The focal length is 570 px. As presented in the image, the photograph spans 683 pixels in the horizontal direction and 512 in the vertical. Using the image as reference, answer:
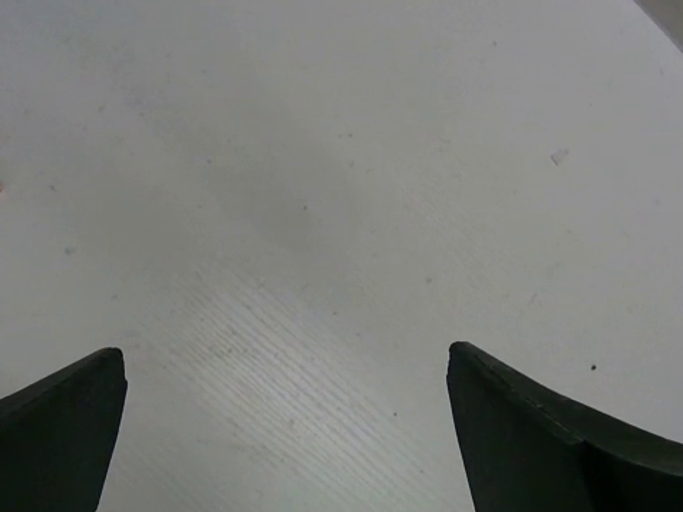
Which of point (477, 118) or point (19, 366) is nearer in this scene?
point (19, 366)

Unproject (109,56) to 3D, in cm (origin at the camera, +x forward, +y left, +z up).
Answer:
(31.4, 13.0, 11.2)

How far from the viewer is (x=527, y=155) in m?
0.400

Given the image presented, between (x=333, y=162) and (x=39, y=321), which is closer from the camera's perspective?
(x=39, y=321)

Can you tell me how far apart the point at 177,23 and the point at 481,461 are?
30.6 cm

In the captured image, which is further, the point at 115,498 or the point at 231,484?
the point at 231,484

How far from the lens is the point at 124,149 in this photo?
302 millimetres

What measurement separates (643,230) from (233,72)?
1.005 feet

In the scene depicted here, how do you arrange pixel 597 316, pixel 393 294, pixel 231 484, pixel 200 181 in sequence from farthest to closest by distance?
pixel 597 316 → pixel 393 294 → pixel 200 181 → pixel 231 484

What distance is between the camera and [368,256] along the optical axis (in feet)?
1.105

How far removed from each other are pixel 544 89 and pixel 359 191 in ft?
0.574

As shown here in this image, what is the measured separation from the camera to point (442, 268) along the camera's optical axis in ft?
1.155

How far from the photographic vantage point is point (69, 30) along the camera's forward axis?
1.015 feet

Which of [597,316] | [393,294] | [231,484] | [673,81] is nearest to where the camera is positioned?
[231,484]

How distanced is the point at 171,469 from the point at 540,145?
1.043 ft

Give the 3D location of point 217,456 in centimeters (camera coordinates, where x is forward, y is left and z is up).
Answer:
(27.7, 6.2, -10.1)

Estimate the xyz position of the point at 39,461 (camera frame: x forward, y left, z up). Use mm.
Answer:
(97, 54, -37)

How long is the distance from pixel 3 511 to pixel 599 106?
455 millimetres

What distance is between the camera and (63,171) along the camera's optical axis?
11.34 inches

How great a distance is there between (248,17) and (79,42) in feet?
0.333

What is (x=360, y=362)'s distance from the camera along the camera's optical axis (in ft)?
1.040

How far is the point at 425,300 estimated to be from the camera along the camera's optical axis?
0.342 meters

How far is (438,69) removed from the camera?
0.393m
